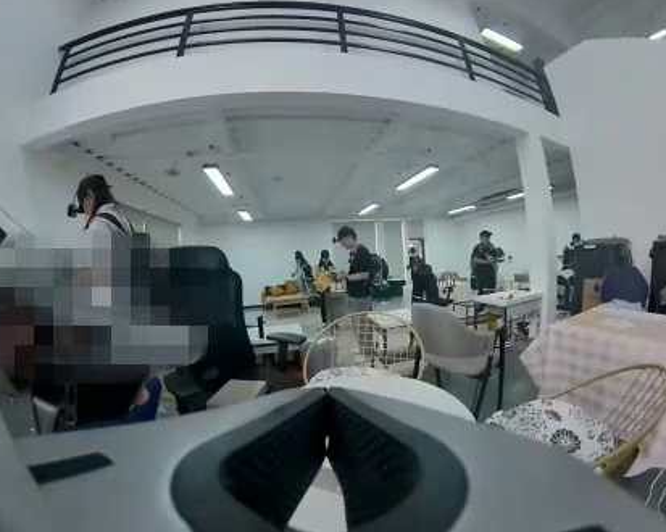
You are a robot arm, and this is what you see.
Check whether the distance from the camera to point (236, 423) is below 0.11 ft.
no
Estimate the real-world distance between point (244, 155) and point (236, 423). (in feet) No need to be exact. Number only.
12
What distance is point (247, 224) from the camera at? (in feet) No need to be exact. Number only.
19
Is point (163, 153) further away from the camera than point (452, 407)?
yes
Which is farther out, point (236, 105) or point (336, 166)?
point (336, 166)
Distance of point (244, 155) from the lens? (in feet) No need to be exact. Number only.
10
